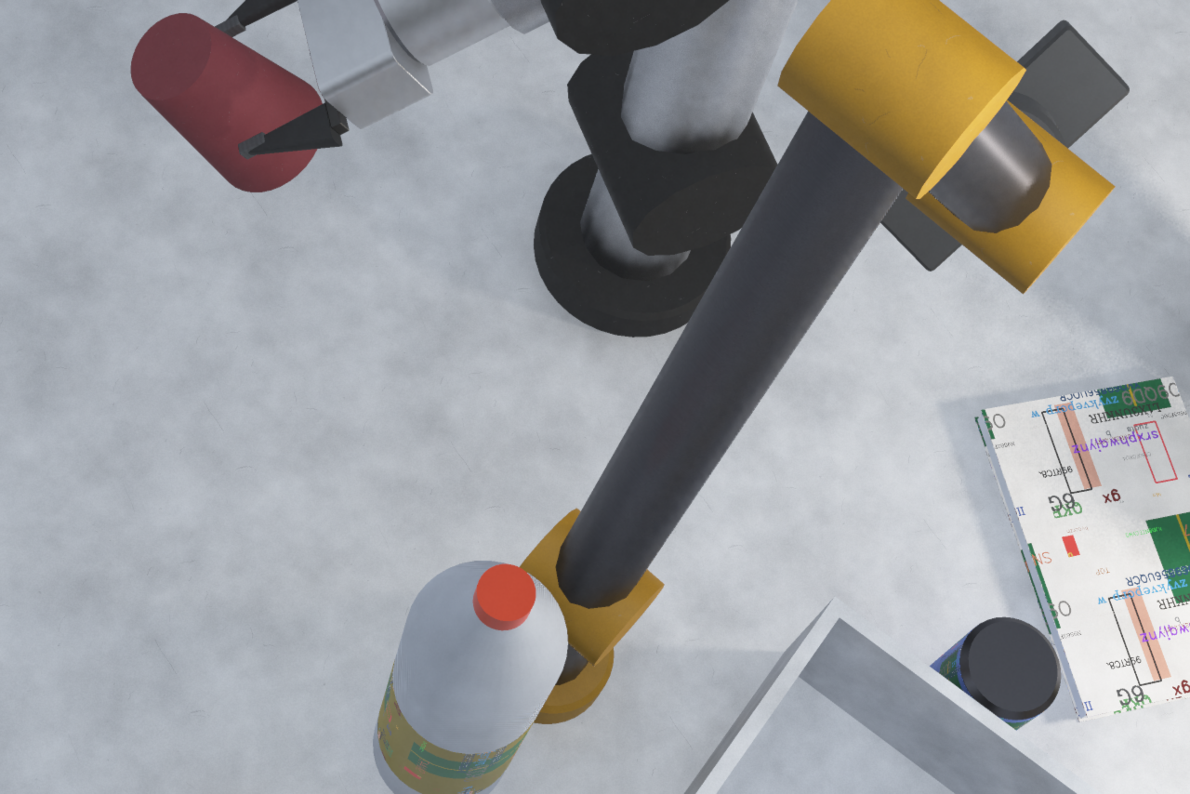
- How much distance separates the camera from pixel (608,433)?
Options: 9.3 ft | 4.5 ft
- 4.5 ft
- Would you say pixel (881,757) or the cup at (221,98) is farther from the camera?
Options: pixel (881,757) | the cup at (221,98)
- pixel (881,757)
- From where this photo was taken, how far away is the bottle at (468,679)?
Options: 3.3 ft | 9.6 ft | 4.7 ft | 6.7 ft
- 3.3 ft
- between pixel (203,22) and pixel (447,61) which is further from camera
Options: pixel (447,61) | pixel (203,22)
- pixel (447,61)
